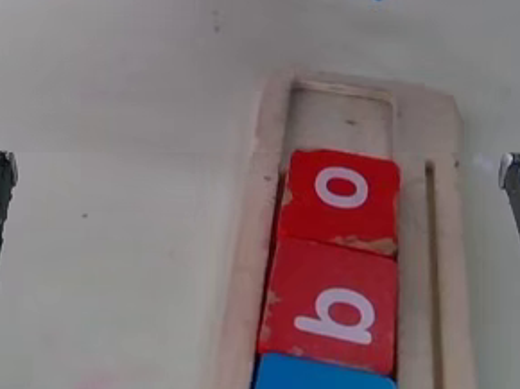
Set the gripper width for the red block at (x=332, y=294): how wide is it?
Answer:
3.1 centimeters
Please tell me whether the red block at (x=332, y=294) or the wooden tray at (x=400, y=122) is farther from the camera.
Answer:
the wooden tray
